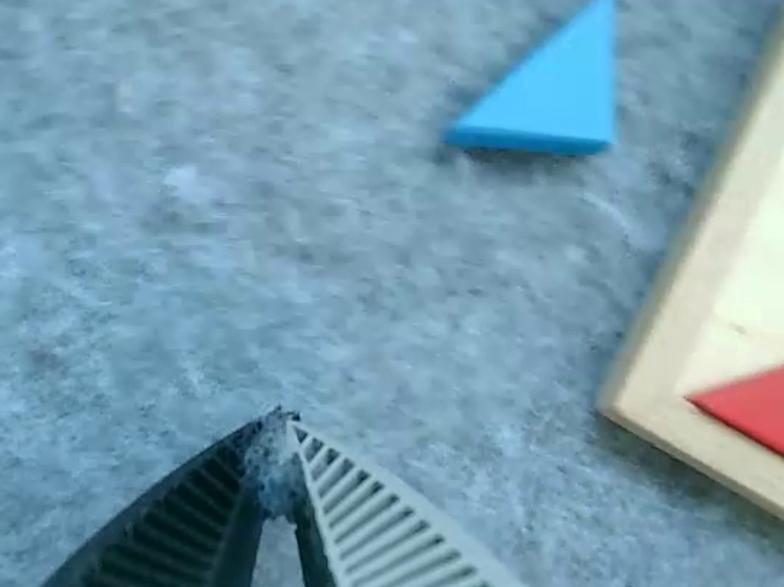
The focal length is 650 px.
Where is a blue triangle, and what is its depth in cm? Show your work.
Position in the image: (552, 90)
Opposite edges: (521, 60), (600, 149)
Size in the image = sqrt((600 - 521)**2 + (149 - 60)**2) = 119 px
Actual size ~ 2.4 cm
Distance from the camera = focal length * actual size / size in the image = 650 * 2.4 / 119 = 13.1 cm
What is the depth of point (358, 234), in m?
0.135
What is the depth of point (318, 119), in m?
0.136
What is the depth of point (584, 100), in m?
0.132
